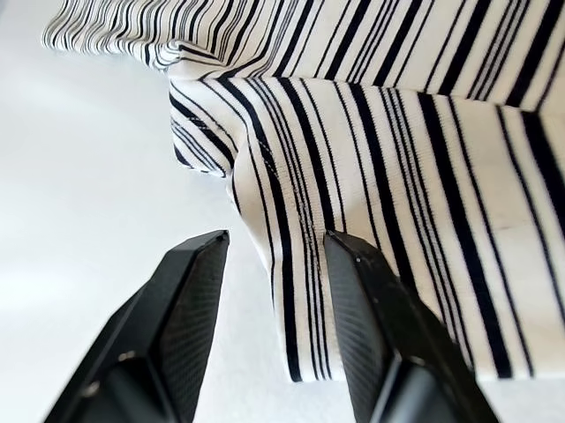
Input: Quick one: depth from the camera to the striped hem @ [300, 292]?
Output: 10.4 cm
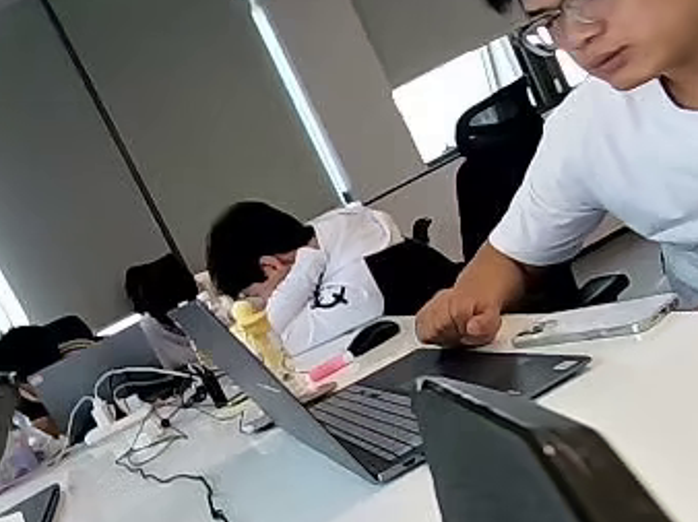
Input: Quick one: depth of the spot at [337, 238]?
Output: 151.2 cm
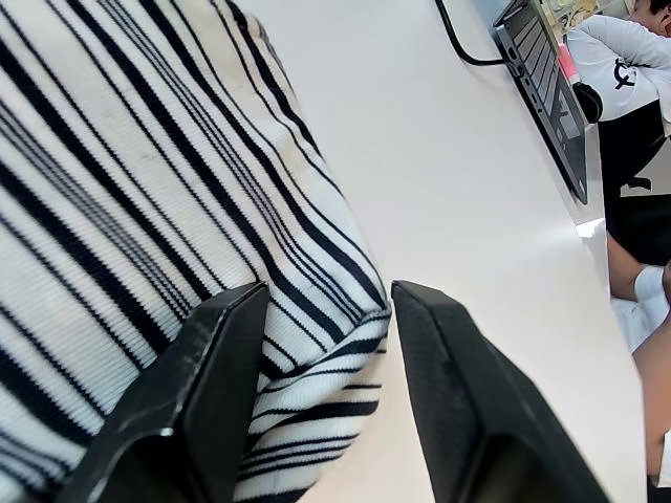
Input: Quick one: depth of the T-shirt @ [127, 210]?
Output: 8.0 cm
